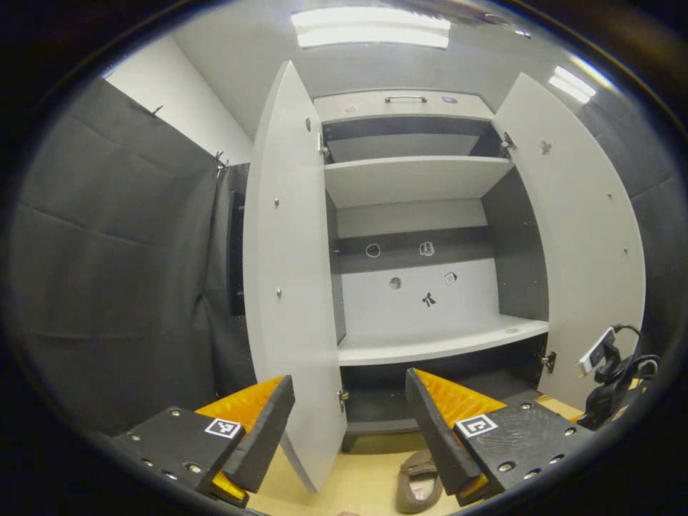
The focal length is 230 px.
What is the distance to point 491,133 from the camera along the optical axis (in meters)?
0.48

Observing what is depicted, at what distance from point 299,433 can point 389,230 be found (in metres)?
0.66

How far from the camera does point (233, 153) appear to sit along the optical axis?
1954mm

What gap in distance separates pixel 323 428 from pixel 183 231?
1.12 meters

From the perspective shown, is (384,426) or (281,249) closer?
(281,249)

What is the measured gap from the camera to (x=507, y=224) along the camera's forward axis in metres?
0.54

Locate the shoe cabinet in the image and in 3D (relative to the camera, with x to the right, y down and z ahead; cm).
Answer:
(415,179), at (19.5, -24.5, 57.5)

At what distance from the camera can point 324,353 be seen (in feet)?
1.06

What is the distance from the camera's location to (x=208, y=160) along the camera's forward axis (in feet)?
3.82

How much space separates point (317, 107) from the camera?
0.56m

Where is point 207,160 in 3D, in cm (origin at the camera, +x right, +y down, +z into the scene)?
(-86.7, -70.6, 115.0)

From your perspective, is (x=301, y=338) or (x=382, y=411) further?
(x=382, y=411)

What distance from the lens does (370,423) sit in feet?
1.29

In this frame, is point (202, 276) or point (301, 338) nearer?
point (301, 338)

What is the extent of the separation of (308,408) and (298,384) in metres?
0.05

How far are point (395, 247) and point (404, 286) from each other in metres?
0.14

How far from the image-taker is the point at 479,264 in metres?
0.67

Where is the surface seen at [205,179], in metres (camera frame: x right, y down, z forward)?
(-0.840, -0.544, 1.134)
